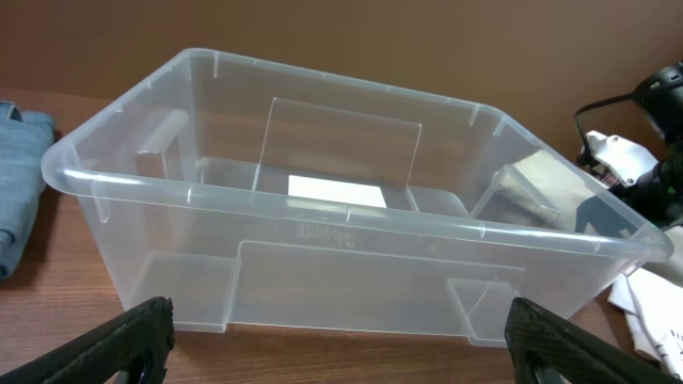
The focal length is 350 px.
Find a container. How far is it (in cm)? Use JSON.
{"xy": [292, 217], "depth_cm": 17.6}
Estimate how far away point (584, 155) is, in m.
0.430
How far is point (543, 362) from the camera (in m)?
0.080
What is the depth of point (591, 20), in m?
0.597
